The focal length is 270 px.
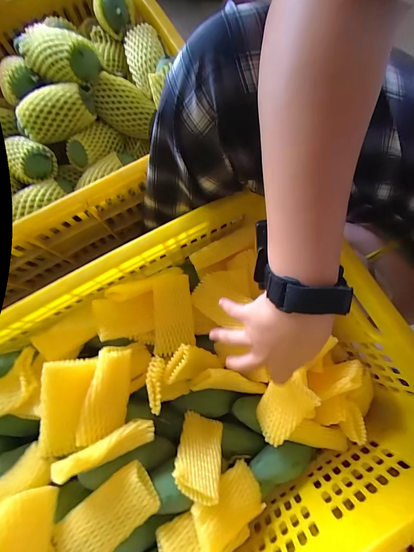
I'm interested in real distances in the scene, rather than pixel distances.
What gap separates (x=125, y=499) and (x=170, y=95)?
1.370ft

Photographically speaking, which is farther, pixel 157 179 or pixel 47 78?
pixel 47 78

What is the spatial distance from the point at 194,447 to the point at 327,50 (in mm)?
422

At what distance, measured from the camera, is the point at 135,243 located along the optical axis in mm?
337

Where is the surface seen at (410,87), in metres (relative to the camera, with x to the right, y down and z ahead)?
(0.190, -0.176, 0.248)

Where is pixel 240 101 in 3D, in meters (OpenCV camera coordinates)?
(0.026, -0.133, 0.204)

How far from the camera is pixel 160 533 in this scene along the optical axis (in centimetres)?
29.8

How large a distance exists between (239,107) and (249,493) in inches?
17.22

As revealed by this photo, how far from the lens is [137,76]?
0.421 m

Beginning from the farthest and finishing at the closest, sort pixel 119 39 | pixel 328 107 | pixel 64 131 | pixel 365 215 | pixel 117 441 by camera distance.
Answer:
1. pixel 119 39
2. pixel 64 131
3. pixel 365 215
4. pixel 117 441
5. pixel 328 107

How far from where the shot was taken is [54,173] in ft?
1.414

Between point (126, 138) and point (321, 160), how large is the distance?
1.245 ft

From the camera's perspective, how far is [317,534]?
304mm

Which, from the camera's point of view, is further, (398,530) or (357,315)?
(357,315)

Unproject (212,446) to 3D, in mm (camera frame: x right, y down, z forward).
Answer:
(7, 227, 355)

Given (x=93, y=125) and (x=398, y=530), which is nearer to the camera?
(x=398, y=530)

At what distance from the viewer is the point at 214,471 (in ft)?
1.073

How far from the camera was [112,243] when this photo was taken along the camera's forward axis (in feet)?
1.739

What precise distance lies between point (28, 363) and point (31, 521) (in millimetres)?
164

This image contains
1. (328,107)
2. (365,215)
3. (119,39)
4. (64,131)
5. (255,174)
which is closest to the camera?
(328,107)

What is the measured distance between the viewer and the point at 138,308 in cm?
35.9

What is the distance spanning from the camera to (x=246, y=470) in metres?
0.368

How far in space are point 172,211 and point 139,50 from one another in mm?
255
